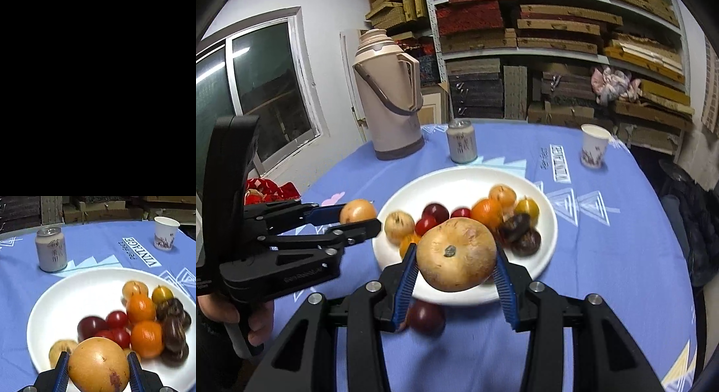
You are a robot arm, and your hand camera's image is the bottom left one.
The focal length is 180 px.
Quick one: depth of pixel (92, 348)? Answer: 4.1 in.
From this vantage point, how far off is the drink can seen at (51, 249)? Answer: 14.4 in.
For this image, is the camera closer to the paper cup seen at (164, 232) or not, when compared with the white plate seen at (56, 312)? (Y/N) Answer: N.
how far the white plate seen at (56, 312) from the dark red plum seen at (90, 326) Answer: 3.1 in.
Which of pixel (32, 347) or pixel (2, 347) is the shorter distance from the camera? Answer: Pixel (32, 347).
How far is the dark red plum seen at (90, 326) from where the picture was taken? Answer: 8.9 in.
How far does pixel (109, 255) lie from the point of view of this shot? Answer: 18.0 in.
